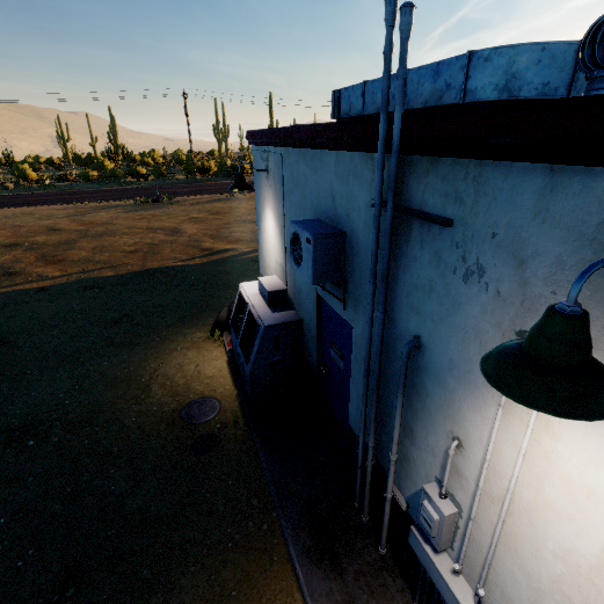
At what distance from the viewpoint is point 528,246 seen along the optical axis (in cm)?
191

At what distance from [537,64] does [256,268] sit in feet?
36.8

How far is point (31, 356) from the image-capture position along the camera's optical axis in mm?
8615

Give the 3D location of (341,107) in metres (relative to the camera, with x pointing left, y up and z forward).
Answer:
(-0.62, 3.02, 5.80)

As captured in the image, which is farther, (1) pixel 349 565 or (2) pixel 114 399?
(2) pixel 114 399

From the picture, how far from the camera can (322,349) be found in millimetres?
5422

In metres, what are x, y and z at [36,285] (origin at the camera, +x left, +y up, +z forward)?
(9.01, 0.54, 12.85)

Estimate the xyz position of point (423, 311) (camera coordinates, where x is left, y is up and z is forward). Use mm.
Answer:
(-943, -72, 2840)

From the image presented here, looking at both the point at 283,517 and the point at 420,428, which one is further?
the point at 283,517

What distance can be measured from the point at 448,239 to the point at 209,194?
29364 millimetres

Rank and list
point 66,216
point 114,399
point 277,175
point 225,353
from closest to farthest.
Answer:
1. point 277,175
2. point 114,399
3. point 225,353
4. point 66,216

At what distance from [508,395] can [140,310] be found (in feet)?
35.2

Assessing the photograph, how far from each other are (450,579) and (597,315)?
2404mm

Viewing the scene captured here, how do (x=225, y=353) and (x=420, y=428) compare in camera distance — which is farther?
(x=225, y=353)

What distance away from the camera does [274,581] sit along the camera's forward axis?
384 cm

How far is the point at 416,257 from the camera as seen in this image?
9.29 feet

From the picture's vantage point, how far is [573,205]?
5.45ft

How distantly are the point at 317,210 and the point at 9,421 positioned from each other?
6.42 m

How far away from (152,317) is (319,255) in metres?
7.61

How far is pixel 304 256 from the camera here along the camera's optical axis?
4066 mm

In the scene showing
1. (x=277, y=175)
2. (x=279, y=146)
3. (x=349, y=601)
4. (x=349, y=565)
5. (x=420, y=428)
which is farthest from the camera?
(x=277, y=175)

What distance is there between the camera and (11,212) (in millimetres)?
24370

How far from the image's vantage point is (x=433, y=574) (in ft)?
9.71
